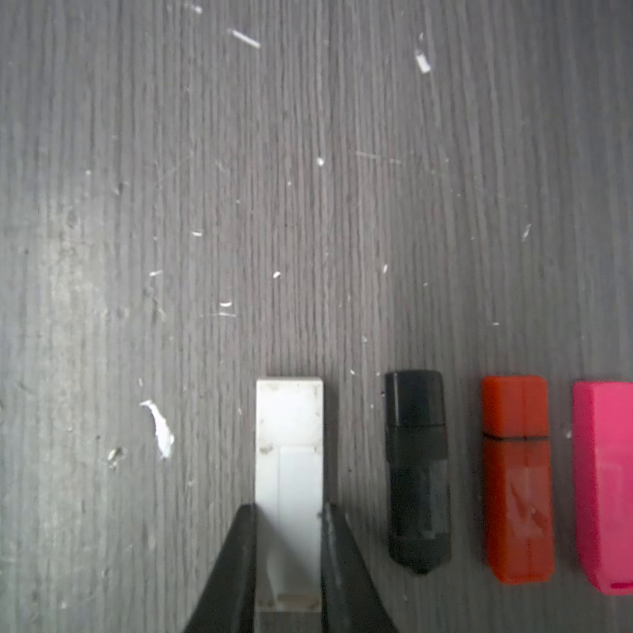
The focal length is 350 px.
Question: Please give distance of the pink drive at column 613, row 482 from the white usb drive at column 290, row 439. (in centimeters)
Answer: That's roughly 10 centimeters.

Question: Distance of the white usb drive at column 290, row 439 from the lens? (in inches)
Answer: 4 inches from the camera.

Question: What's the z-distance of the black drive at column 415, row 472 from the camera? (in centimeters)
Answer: Depth: 10 centimeters.

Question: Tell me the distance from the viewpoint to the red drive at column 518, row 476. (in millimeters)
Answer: It's roughly 102 millimeters from the lens.

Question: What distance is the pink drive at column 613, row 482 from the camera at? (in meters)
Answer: Close to 0.10 meters.

